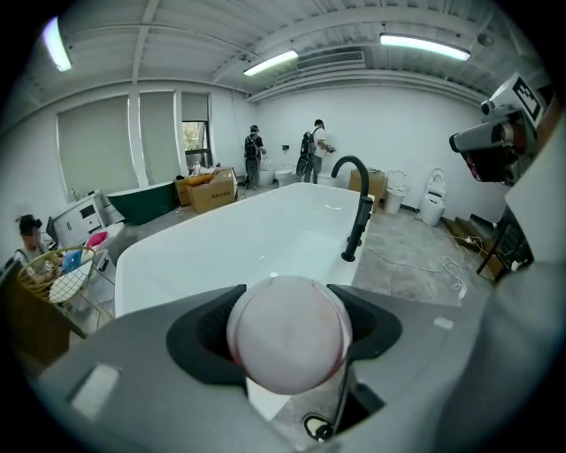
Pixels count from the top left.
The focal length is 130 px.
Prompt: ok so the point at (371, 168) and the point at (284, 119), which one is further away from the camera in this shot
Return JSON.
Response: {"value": "point at (284, 119)"}

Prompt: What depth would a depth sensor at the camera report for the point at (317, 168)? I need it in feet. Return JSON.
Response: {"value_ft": 7.9}

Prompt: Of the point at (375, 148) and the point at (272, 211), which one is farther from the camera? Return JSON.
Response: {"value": "point at (375, 148)"}

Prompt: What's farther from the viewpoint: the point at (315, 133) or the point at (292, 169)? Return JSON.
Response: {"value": "point at (292, 169)"}

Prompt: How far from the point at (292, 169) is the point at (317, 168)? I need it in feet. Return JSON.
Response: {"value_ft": 2.9}

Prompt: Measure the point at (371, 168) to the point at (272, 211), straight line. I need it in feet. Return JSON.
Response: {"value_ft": 7.7}

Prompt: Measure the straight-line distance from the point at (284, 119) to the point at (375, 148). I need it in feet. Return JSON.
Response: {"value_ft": 7.6}

